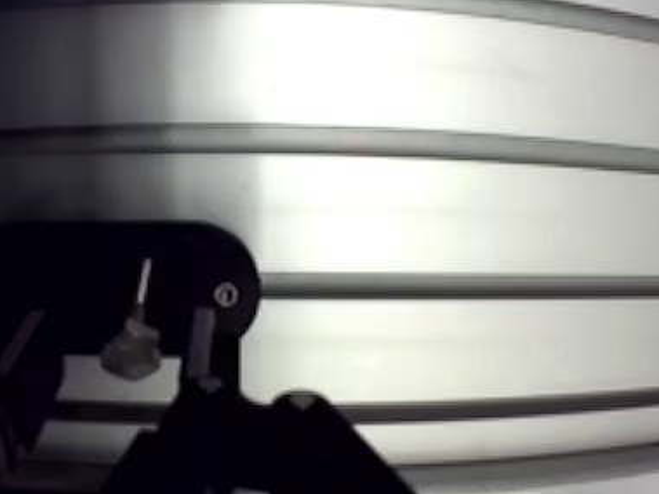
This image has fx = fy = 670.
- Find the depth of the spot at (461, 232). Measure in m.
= 0.231
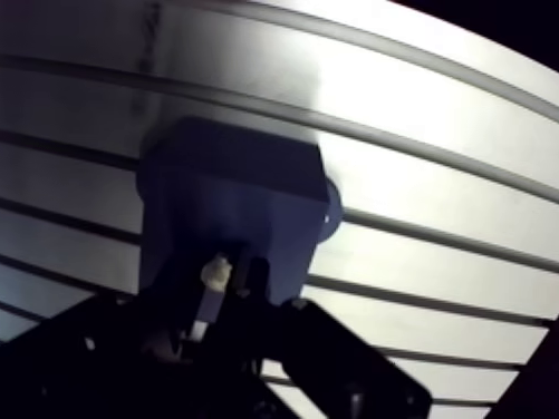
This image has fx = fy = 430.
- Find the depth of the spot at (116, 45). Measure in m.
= 0.211
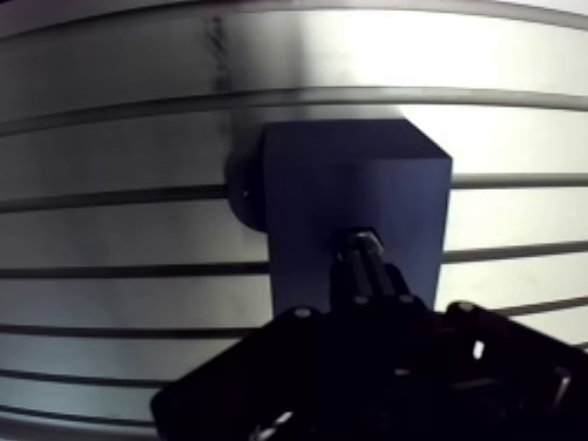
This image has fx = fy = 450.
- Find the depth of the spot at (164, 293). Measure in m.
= 0.274
